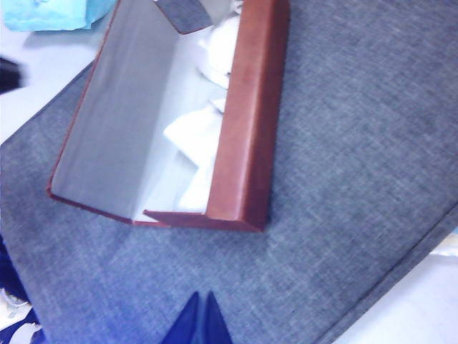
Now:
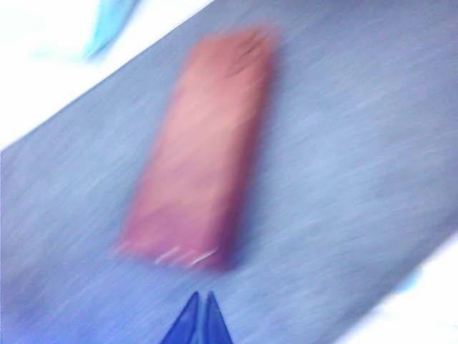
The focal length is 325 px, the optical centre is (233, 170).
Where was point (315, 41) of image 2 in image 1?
out of view
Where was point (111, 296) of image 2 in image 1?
[143, 261]
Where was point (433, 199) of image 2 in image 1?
out of view
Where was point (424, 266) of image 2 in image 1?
out of view
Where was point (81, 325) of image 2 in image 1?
[116, 292]
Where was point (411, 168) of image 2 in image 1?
out of view
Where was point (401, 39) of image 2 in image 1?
out of view
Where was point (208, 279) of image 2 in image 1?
[240, 237]
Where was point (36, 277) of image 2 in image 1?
[67, 249]
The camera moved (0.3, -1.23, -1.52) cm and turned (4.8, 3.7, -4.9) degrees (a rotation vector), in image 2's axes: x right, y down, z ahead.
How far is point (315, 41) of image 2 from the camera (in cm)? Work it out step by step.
Same point in image 1: out of view, so can't triangulate
Estimated depth ≈ 25.1 cm
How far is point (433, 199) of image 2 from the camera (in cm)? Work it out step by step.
Same point in image 1: out of view, so can't triangulate
Estimated depth ≈ 18.6 cm
